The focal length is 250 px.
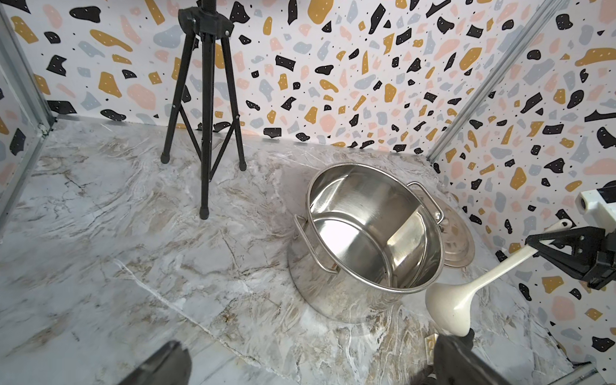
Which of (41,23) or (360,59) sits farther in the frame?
(360,59)

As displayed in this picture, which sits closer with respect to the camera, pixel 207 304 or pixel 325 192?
pixel 207 304

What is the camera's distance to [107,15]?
50.5 cm

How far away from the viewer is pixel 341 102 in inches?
30.67

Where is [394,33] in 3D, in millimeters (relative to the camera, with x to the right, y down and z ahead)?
(224, -382, 674)

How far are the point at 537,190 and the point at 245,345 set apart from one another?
859mm

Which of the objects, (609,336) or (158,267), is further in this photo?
(609,336)

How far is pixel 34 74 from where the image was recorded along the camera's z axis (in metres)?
0.539

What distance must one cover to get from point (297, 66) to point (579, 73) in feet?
2.376

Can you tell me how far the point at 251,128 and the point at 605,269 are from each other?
30.33 inches

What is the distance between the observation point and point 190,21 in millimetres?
356

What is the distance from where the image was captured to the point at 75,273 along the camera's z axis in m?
0.393

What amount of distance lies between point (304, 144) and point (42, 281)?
64.5 cm

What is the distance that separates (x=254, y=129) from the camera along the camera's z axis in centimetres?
76.5

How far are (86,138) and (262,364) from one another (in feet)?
1.877

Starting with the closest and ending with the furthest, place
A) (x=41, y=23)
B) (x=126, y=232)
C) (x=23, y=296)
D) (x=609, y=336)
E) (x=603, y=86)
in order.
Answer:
(x=23, y=296) → (x=126, y=232) → (x=41, y=23) → (x=609, y=336) → (x=603, y=86)

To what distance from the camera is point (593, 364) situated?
1.909 ft

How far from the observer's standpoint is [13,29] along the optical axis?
48.4cm

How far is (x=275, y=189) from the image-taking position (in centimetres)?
63.9

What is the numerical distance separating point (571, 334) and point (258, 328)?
0.808 m

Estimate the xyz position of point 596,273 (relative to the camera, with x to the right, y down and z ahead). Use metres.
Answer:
(0.413, 0.109, 0.348)

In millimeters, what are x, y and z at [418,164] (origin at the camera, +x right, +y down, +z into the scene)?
(424, -97, 964)

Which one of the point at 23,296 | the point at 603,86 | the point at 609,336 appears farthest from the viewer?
the point at 603,86
